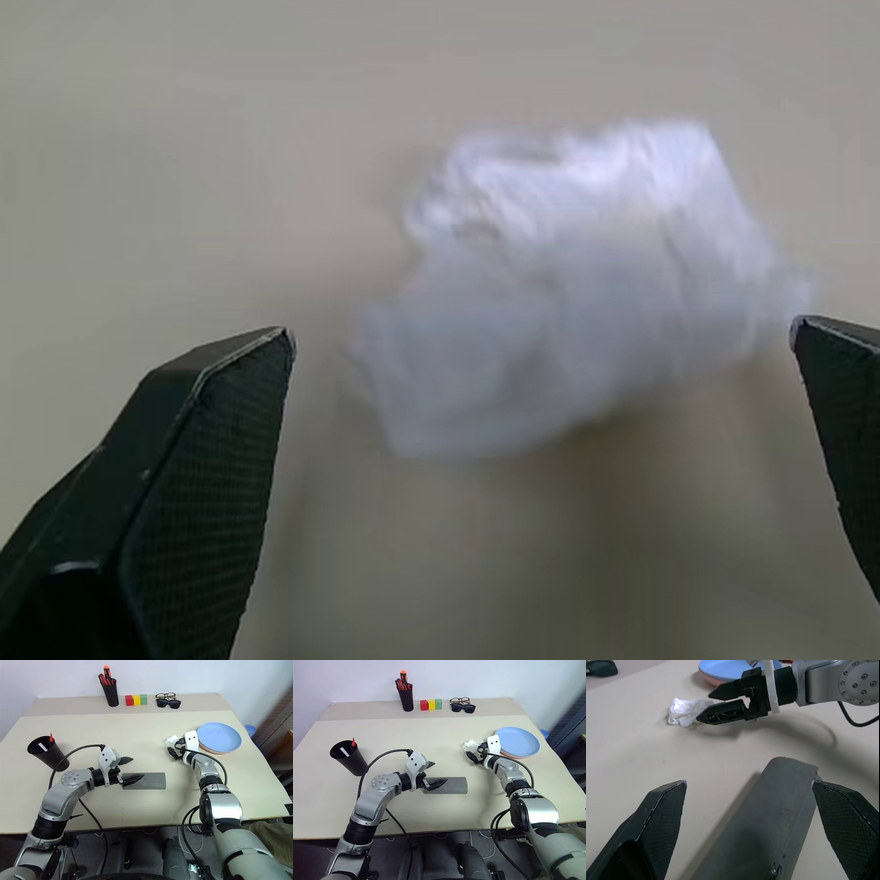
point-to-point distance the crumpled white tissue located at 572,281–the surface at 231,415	3 inches
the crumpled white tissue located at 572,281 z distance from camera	5 inches
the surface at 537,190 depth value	5 inches
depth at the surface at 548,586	4 inches
